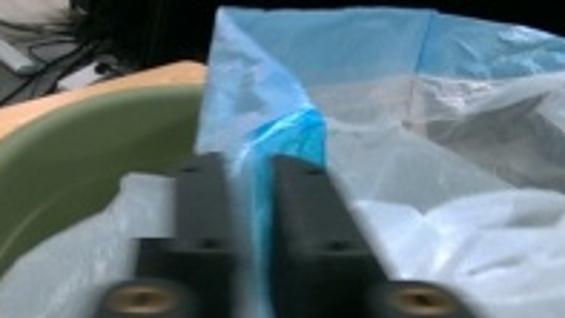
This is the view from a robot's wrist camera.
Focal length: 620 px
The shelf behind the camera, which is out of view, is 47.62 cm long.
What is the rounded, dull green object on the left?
It looks like a green bowl or basin.
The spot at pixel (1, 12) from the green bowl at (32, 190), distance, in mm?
2170
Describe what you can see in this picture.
Your two dark gripper jaws are closed around some blue plastic, with whitish translucent plastic around it, a green container on the left, and cables in the dark background.
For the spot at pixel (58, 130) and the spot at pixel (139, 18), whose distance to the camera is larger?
spot at pixel (139, 18)
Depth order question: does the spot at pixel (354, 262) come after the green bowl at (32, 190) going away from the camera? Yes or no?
no
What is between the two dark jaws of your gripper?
A piece of shiny blue plastic is between the jaws.
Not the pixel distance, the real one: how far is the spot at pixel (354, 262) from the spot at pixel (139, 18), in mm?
1881
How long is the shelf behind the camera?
The shelf behind the camera is 47.62 cm long.
